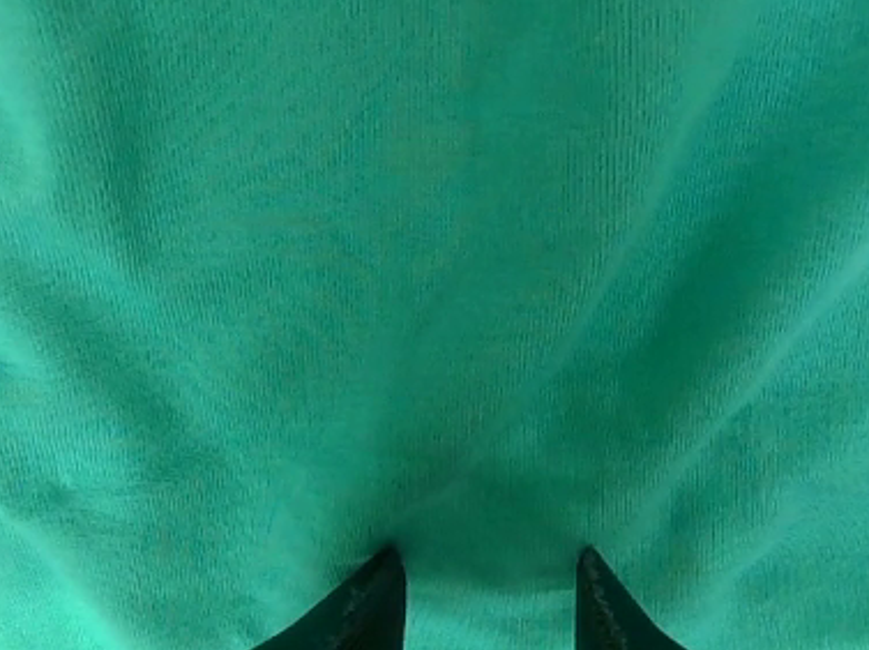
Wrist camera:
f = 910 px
**Left/right offset of the green cloth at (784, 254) with respect to the end effector? Roughly is fine.**
4 centimeters to the right

